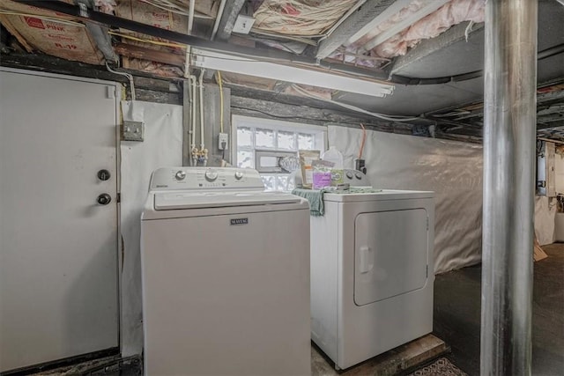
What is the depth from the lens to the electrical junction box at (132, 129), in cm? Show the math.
Edges: (121, 131), (144, 131)
Actual size parallel to the image plane ≈ 17.1 cm
Size in the image = 144 - 121 = 23 px
Focal length ≈ 250 px
Depth = focal length · actual size / size in the image = 250 · 17.1 / 23 = 185.9 cm
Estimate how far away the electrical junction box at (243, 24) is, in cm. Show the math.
Edges: (247, 16), (240, 33)
Actual size parallel to the image plane ≈ 10.7 cm
Size in the image = √((247 - 240)² + (33 - 16)²) = 18 px
Depth = focal length · actual size / size in the image = 250 · 10.7 / 18 = 148.6 cm
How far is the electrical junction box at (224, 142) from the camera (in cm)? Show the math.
Edges: (223, 132), (223, 150)
Actual size parallel to the image plane ≈ 15.4 cm
Size in the image = 150 - 132 = 18 px
Depth = focal length · actual size / size in the image = 250 · 15.4 / 18 = 213.9 cm
